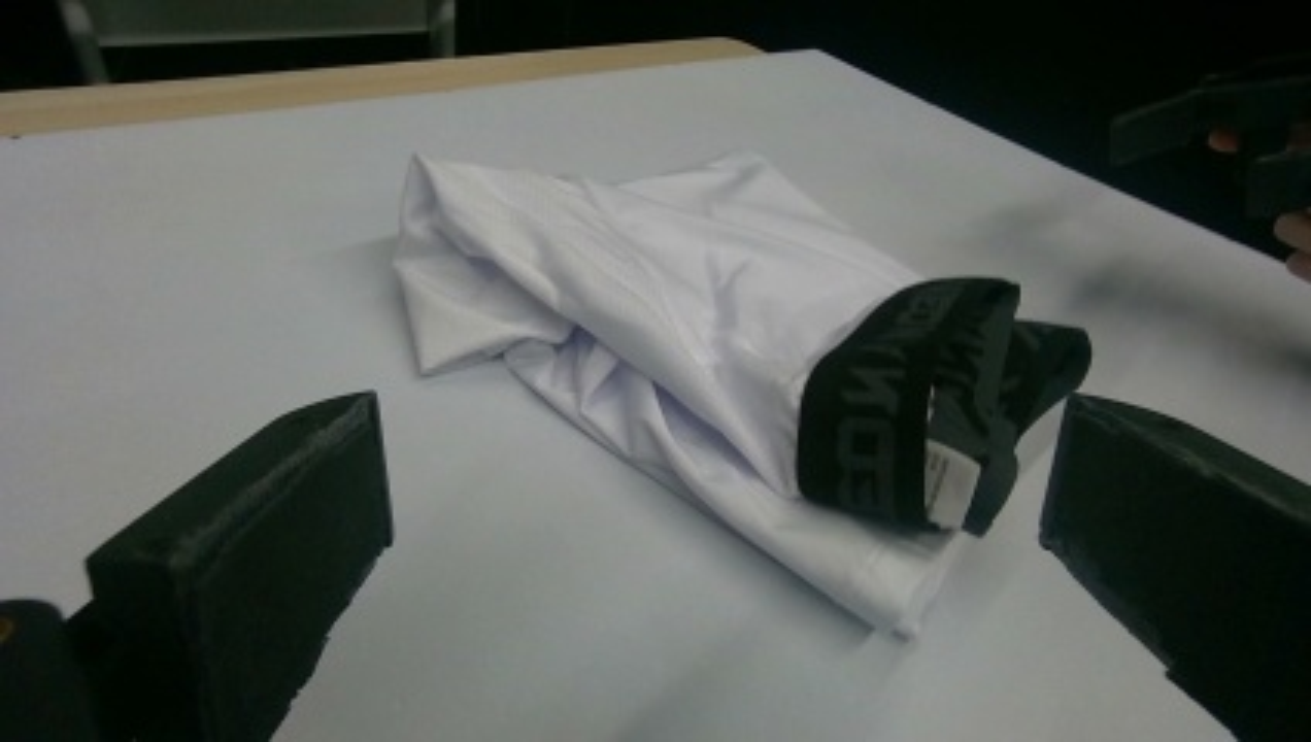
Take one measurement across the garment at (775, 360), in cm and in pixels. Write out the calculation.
Real size ≈ 22.1 cm
Edges: (416, 158), (1006, 490)
Apparent size = sqrt((1006 - 416)^2 + (490 - 158)^2) = 677 px
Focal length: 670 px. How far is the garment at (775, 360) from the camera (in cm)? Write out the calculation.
Distance = focal length * real size / apparent size = 670 * 22.1 / 677 = 21.9 cm
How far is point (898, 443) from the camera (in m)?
0.187
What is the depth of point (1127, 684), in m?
0.189
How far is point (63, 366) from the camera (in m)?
0.197
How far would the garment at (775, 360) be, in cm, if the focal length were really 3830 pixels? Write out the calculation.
Distance = focal length * real size / apparent size = 3830 * 22.1 / 677 = 125.0 cm
